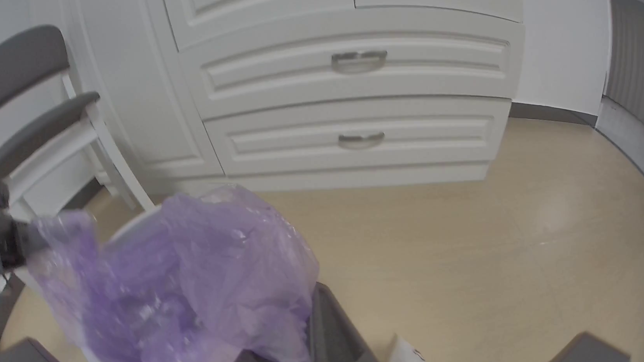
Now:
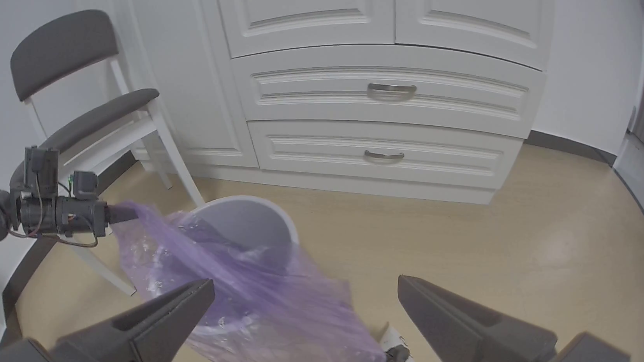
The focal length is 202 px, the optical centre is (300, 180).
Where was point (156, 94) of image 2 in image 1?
[96, 97]
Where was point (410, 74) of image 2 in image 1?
[378, 39]
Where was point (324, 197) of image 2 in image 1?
[301, 197]
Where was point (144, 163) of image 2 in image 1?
[108, 187]
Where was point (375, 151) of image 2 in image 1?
[351, 134]
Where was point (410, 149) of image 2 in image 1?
[390, 126]
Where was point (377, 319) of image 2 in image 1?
[382, 332]
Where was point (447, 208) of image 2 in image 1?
[440, 190]
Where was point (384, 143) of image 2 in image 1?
[360, 124]
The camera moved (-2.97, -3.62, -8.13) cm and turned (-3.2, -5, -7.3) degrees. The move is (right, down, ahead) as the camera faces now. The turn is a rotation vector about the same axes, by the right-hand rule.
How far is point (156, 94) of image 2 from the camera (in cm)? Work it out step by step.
Match in image 1: (96, 97)
Lens distortion: too large to triangulate
Depth ≈ 37.7 cm
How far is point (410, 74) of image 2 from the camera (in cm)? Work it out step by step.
Match in image 1: (378, 39)
Lens distortion: too large to triangulate
Depth ≈ 38.0 cm
